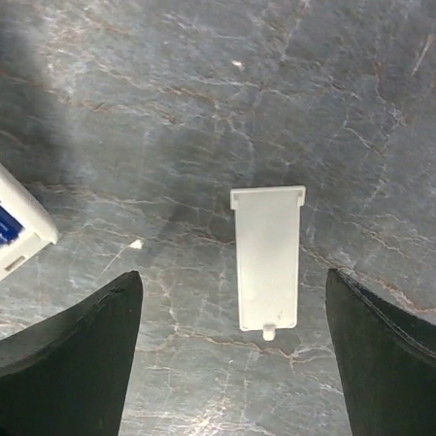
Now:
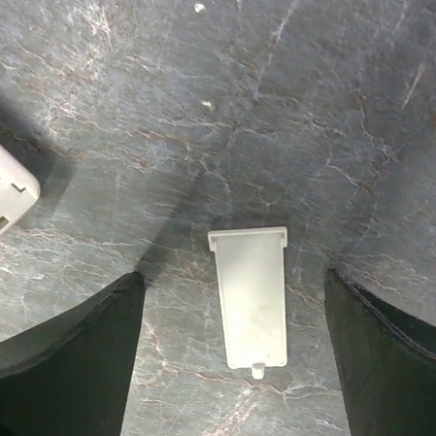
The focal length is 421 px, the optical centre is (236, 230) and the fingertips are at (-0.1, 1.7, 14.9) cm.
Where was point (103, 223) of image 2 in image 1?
[127, 180]
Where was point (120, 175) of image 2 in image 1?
[149, 131]
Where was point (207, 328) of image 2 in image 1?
[221, 290]
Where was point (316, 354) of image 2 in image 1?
[323, 316]
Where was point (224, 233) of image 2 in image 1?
[245, 190]
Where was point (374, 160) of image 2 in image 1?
[385, 124]
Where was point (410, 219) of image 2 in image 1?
[414, 181]
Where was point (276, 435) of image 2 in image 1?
[280, 402]
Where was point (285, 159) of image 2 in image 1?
[306, 120]
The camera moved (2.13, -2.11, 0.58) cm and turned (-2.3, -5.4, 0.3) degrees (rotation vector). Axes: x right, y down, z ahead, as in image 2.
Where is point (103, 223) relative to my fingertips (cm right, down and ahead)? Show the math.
Same point in image 1: (127, 180)
Lens distortion: small
Corrected for the turn = (127, 180) rotated by (2.3, 5.4, -0.3) degrees = (168, 164)
Disparity in x = 168 - 103 = 65 px
Pixels from centre = 168 - 236 = -68 px
Depth = (focal length * move right - pixels from centre * move ahead) / disparity = (421 * 2.13 - (-68) * 0.58) / 65 = (896.73 - (-39.44)) / 65 = 936.17 / 65 = 14.4 cm
Right of the camera = (x - centre x) * depth / focal length = (103 - 236) * 14.4 / 421 = -4.5 cm
Down from the camera = (y - centre y) * depth / focal length = (223 - 230) * 14.4 / 421 = -0.2 cm
Offset = (right, down, depth) - fingertips = (-4.5, -0.2, 14.4) - (-0.1, 1.7, 14.9) = (-4.4, -1.9, -0.5) cm
Between the fingers? maybe
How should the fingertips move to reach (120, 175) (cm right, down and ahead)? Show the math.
Same point in image 1: (149, 131)
Lens distortion: small
Corrected for the turn = (149, 131) rotated by (2.3, 5.4, -0.3) degrees = (188, 115)
Disparity in x = 188 - 120 = 68 px
Pixels from centre = 188 - 236 = -48 px
Depth = (focal length * move right - pixels from centre * move ahead) / disparity = (421 * 2.13 - (-48) * 0.58) / 68 = (896.73 - (-27.84)) / 68 = 924.57 / 68 = 13.6 cm
Right of the camera = (x - centre x) * depth / focal length = (120 - 236) * 13.6 / 421 = -3.7 cm
Down from the camera = (y - centre y) * depth / focal length = (175 - 230) * 13.6 / 421 = -1.8 cm
Offset = (right, down, depth) - fingertips = (-3.7, -1.8, 13.6) - (-0.1, 1.7, 14.9) = (-3.6, -3.5, -1.3) cm
Between the fingers? no
